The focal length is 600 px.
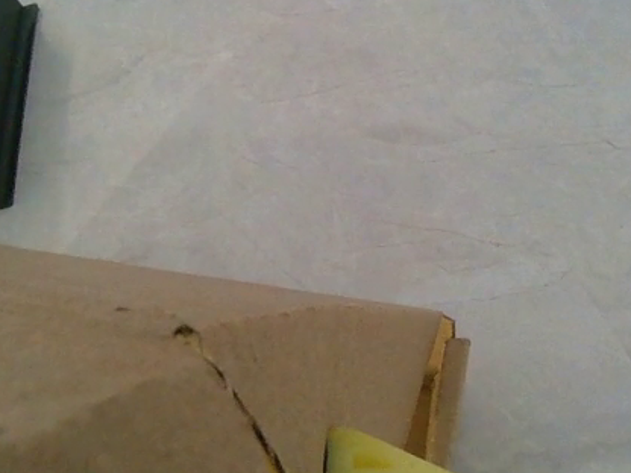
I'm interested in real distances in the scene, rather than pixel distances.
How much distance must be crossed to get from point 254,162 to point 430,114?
86mm

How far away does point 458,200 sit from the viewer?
252 millimetres

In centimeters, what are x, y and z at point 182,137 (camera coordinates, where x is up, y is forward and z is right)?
(5.1, 30.8, -6.9)

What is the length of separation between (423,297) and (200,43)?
0.687 ft

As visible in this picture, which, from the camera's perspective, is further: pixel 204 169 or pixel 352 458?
pixel 204 169

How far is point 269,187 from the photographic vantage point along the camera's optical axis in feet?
0.912

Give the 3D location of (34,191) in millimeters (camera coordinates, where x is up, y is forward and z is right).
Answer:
(23, 310, -148)

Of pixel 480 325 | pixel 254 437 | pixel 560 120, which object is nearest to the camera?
pixel 254 437

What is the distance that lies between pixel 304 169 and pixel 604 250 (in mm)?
132

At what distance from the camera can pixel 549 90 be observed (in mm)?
273

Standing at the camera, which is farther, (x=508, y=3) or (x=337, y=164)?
(x=508, y=3)

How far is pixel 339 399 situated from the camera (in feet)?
0.303

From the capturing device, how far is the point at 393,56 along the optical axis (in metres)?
0.306

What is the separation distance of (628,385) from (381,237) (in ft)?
0.344

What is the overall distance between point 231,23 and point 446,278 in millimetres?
210

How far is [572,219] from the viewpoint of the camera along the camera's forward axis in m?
0.236

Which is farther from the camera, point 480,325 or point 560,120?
point 560,120

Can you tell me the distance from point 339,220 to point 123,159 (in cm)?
12.5

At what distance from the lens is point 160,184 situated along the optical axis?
0.293 metres

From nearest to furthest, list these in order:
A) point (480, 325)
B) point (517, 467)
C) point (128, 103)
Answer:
point (517, 467), point (480, 325), point (128, 103)

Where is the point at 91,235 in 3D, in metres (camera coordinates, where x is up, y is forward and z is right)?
(0.000, 0.285, -0.108)

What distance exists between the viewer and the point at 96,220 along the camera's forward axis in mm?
289

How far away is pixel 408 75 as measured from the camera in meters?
0.297
